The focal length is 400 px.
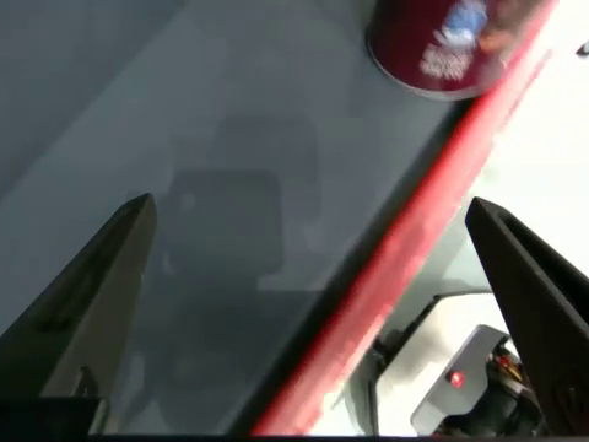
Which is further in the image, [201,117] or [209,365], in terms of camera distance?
[201,117]

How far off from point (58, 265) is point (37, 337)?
10.9cm

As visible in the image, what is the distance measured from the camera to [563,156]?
1081 millimetres

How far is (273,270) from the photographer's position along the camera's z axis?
6.48 inches

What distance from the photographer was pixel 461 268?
1066mm

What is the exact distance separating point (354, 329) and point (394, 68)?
0.118m

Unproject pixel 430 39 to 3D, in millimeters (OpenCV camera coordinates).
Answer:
(52, -70, 159)

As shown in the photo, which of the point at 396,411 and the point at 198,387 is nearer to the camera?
the point at 198,387

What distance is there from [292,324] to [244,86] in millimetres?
112

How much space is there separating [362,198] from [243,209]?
0.051m

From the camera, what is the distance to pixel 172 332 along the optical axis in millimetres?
158

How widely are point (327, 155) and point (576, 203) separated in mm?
1134

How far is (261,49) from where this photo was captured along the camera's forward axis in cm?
19.8

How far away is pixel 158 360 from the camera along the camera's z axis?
0.509ft

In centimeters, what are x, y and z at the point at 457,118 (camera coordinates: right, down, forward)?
(7.4, -4.7, 18.6)

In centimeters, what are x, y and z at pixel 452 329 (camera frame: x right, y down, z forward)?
(33.3, 23.1, 85.7)

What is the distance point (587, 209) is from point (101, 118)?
1.219 metres

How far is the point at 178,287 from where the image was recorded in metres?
0.164

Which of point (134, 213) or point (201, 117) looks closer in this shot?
point (134, 213)

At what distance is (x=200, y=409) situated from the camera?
0.489ft

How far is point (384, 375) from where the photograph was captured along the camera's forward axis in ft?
2.882

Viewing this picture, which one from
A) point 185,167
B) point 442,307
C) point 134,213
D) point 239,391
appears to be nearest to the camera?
point 134,213

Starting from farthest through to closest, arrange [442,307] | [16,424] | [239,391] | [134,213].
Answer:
[442,307] > [239,391] > [134,213] > [16,424]
